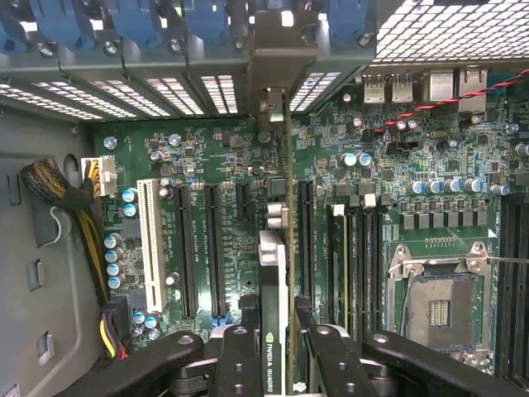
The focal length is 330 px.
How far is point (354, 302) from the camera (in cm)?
22.9
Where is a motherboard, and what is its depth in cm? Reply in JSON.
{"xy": [395, 210], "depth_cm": 22.6}
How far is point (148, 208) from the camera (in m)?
0.206
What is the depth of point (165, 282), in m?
0.221
